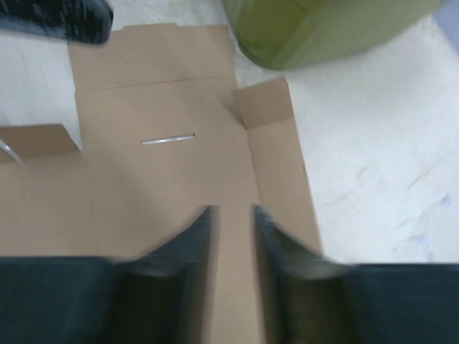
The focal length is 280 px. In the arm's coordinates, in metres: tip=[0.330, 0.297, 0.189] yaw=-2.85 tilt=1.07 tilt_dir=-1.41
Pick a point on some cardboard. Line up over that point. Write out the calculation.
Cardboard: pixel (160, 82)
Going straight down, the gripper lands at: (199, 220)
Offset right in the picture ≈ -0.050 m
Offset up in the picture ≈ 0.157 m
Picture right, in the arm's axes = (cos(yaw), sin(yaw)) = (cos(-2.85), sin(-2.85)) = (-0.958, -0.287)
Picture up, in the arm's axes = (-sin(yaw), cos(yaw)) = (0.287, -0.958)
Move = offset right × picture right + offset up × picture up = -0.050 × (-0.958, -0.287) + 0.157 × (0.287, -0.958) = (0.093, -0.136) m
Target = tip + move = (0.330, 0.297) + (0.093, -0.136) = (0.423, 0.161) m
Length of the move = √(0.093² + (-0.136)²) = 0.165 m
Lined up before the move (within 0.02 m)? 0.165 ≥ 0.02, so no
